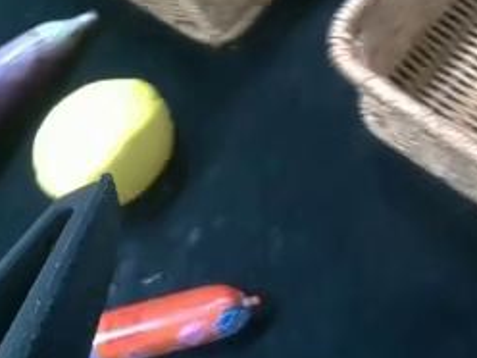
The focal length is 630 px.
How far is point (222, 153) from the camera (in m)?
0.37
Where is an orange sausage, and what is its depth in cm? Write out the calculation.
Position in the image: (158, 326)
Edges: (164, 298), (177, 348)
Span in the image = sqrt((177 - 164)^2 + (348 - 298)^2) = 52 px
Actual span ≈ 2.7 cm
Depth = focal length * actual span / span in the image = 630 * 2.7 / 52 = 32.7 cm
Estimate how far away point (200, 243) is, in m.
0.36
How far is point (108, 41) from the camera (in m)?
0.43
